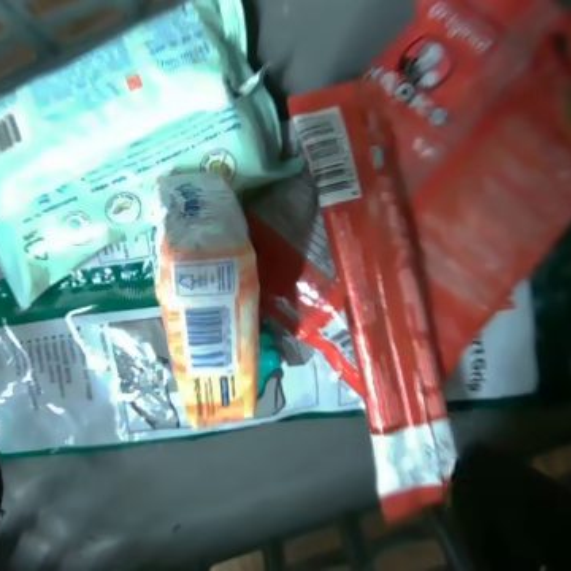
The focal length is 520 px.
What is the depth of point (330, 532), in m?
0.23
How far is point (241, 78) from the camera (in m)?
0.19
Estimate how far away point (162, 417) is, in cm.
22.8
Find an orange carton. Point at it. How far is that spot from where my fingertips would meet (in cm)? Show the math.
Where the fingertips would meet: at (218, 468), depth ≈ 9.5 cm
Orange carton: at (210, 302), depth ≈ 14.6 cm
Ahead = object depth − fingertip depth = 14.6 − 9.5 = 5.1 cm
Right of the fingertips ≈ -0.3 cm
Down from the fingertips ≈ -2.9 cm
Distance = √(ahead² + right² + down²) = √(5.1² + (-0.3)² + (-2.9)²) = 5.9 cm
